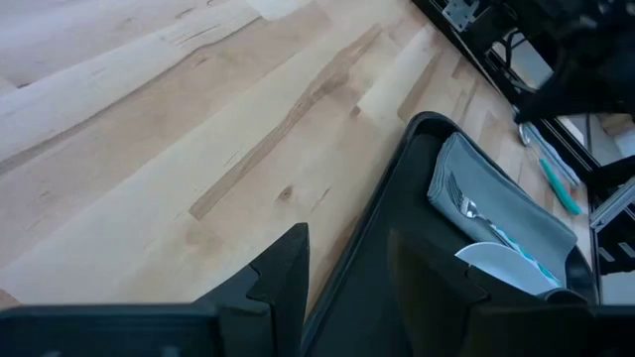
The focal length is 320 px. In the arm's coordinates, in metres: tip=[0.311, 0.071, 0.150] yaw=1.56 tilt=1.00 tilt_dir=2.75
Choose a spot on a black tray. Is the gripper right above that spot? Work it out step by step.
Black tray: at (353, 326)
Spot straight below the gripper: (227, 309)
Gap right in the picture ≈ 0.104 m
Gap up in the picture ≈ -0.006 m
Picture right, in the arm's axes = (cos(yaw), sin(yaw)) = (cos(1.56), sin(1.56)) = (0.011, 1.000)
Picture up, in the arm's axes = (-sin(yaw), cos(yaw)) = (-1.000, 0.011)
Move = gap right · picture right + gap up · picture up = 0.104 · (0.011, 1.000) + (-0.006) · (-1.000, 0.011) = (0.007, 0.104) m
Target = tip + move = (0.311, 0.071) + (0.007, 0.104) = (0.318, 0.175) m
Length of the move = √(0.007² + 0.104²) = 0.104 m
Lined up (within 0.02 m)? 0.104 ≥ 0.02, so no
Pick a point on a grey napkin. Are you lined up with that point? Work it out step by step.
Grey napkin: at (534, 228)
Spot straight below the gripper: (227, 309)
Gap right in the picture ≈ 0.394 m
Gap up in the picture ≈ 0.131 m
Picture right, in the arm's axes = (cos(yaw), sin(yaw)) = (cos(1.56), sin(1.56)) = (0.011, 1.000)
Picture up, in the arm's axes = (-sin(yaw), cos(yaw)) = (-1.000, 0.011)
Move = gap right · picture right + gap up · picture up = 0.394 · (0.011, 1.000) + 0.131 · (-1.000, 0.011) = (-0.127, 0.395) m
Target = tip + move = (0.311, 0.071) + (-0.127, 0.395) = (0.184, 0.466) m
Length of the move = √((-0.127)² + 0.395²) = 0.415 m
Lined up (within 0.02 m)? 0.415 ≥ 0.02, so no
